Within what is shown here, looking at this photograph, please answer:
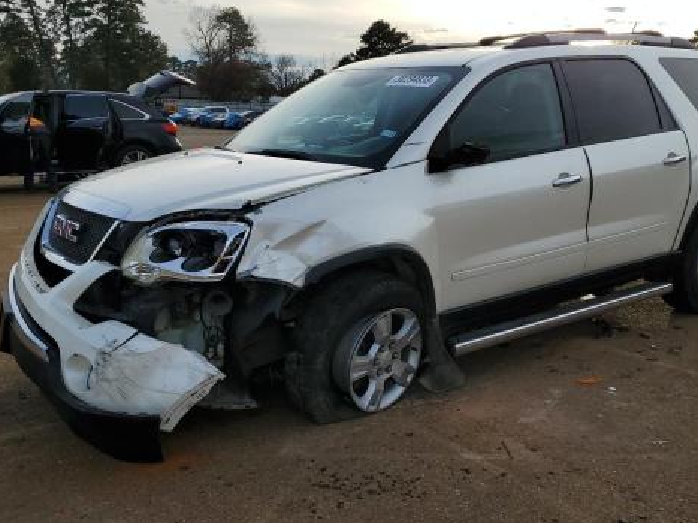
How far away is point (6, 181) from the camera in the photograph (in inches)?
599

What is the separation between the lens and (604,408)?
4098mm

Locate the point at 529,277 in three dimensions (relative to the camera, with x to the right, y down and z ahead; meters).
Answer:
(1.03, 0.09, 4.42)

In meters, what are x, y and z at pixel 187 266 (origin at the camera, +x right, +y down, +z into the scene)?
(-0.67, 0.02, 3.32)

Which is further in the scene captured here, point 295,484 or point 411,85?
point 411,85

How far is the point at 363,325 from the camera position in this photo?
12.4 ft

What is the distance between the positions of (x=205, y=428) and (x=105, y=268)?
1.00 metres

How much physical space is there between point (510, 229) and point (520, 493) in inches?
60.4

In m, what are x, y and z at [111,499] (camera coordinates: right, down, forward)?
(-0.97, 0.98, 3.25)

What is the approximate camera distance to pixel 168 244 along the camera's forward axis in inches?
133

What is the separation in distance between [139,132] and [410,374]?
10.1m

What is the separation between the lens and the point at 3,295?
13.6 ft

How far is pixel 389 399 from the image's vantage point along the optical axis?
158 inches

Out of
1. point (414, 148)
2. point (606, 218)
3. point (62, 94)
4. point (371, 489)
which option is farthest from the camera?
point (62, 94)

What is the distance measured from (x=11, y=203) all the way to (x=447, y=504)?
10435 millimetres

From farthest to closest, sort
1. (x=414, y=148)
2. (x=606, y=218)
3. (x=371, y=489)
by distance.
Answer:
(x=606, y=218), (x=414, y=148), (x=371, y=489)

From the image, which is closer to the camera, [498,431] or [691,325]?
[498,431]

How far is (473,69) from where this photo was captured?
428cm

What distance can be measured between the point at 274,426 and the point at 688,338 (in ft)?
9.88

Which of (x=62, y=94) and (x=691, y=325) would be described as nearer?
(x=691, y=325)

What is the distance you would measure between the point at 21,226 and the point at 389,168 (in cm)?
714

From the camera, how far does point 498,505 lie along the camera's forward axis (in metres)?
3.15

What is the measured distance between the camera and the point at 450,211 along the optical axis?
157 inches
